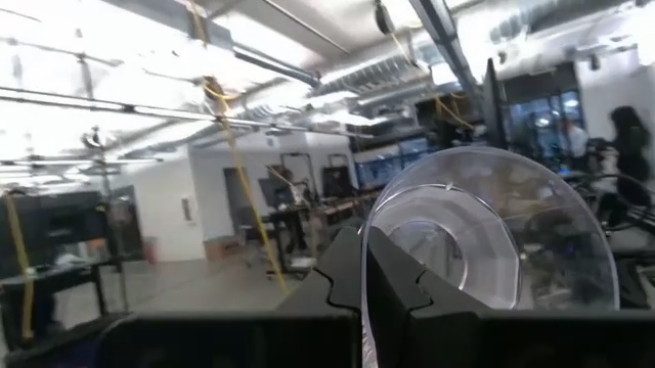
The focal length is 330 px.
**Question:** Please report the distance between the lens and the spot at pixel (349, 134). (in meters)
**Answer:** 6.139

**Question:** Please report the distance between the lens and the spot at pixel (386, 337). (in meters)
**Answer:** 0.075

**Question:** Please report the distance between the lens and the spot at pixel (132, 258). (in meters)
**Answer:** 5.699

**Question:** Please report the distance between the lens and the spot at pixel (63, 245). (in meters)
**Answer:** 2.306

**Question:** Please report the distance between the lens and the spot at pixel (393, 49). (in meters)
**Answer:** 4.593

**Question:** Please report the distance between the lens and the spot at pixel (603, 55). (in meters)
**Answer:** 4.519

